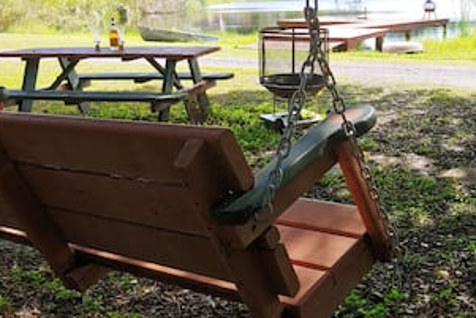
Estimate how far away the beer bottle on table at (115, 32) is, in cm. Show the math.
Edges: (113, 17), (114, 48)
Physical size ≈ 25.2 cm
Size in pixels = √((114 − 113)² + (48 − 17)²) = 31 px
Focal length ≈ 720 px
Distance from the camera = focal length × physical size / size in pixels = 720 × 25.2 / 31 = 585.3 cm
